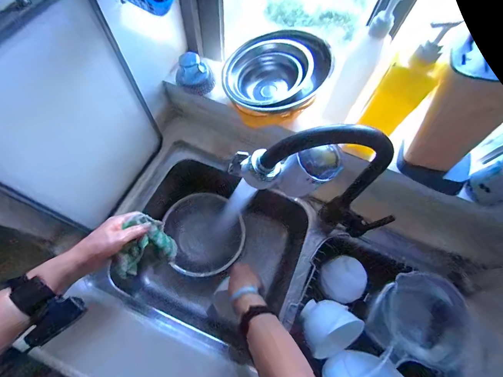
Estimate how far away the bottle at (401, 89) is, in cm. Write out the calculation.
Endpoints: (444, 22), (364, 159)
Actual span ≈ 28.1 cm
Apparent span = √((444 - 364)² + (159 - 22)²) = 159 px
Focal length ≈ 260 px
Depth = focal length × actual span / apparent span = 260 × 28.1 / 159 = 45.9 cm
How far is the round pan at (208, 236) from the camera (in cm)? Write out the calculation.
Endpoints: (203, 192), (203, 277)
Actual span ≈ 23.5 cm
Apparent span = 277 - 192 = 85 px
Depth = focal length × actual span / apparent span = 260 × 23.5 / 85 = 71.9 cm
